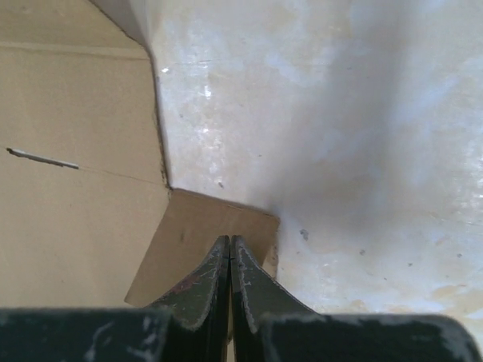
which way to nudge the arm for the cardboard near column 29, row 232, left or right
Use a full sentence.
The lateral correction needed for the cardboard near column 29, row 232 is to the left.

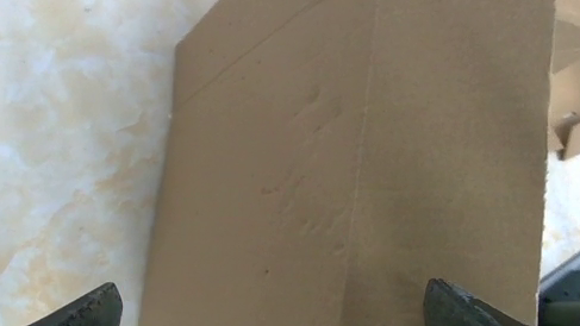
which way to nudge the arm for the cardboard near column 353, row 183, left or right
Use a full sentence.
The lateral correction needed for the cardboard near column 353, row 183 is to the right.

